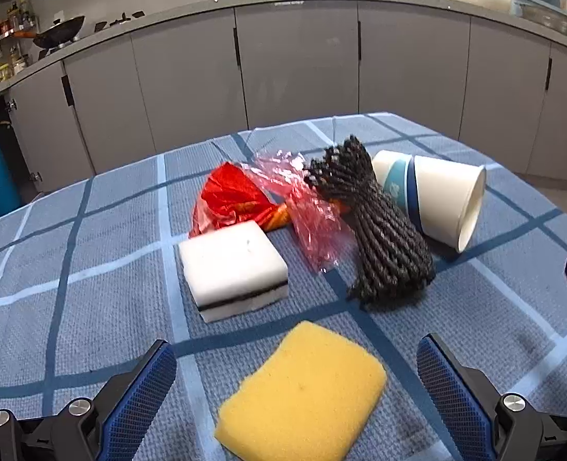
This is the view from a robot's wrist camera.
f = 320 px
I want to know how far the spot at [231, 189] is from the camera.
It's roughly 238 mm from the lens.
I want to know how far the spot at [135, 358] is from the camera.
It's roughly 164 mm from the lens.
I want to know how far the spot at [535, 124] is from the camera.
It's roughly 996 mm from the lens.
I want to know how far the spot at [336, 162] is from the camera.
It's roughly 212 mm from the lens.
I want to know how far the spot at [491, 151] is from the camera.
It's roughly 1120 mm from the lens.
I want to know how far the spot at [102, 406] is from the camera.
It's roughly 67 mm from the lens.
